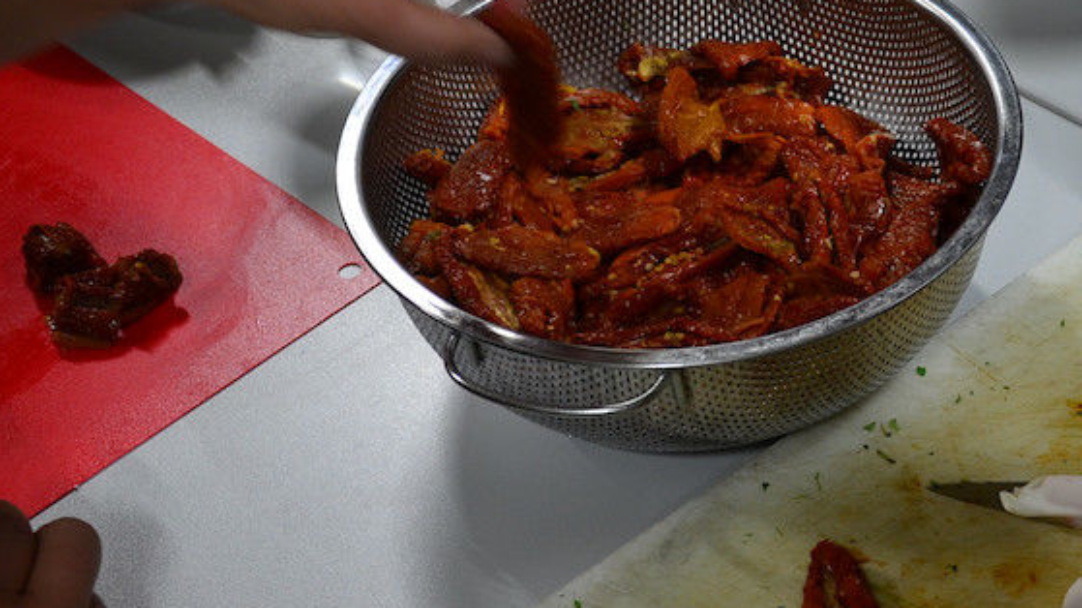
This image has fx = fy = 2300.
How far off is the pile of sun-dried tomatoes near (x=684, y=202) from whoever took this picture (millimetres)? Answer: ~834mm
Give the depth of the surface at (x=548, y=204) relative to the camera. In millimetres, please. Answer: ~842mm
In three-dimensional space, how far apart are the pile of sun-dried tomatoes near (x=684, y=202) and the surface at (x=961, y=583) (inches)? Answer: ~6.8in
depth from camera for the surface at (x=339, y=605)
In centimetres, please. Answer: ~78.3cm
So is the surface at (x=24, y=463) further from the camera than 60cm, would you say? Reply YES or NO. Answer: YES
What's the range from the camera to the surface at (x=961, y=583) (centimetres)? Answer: ~76.2cm
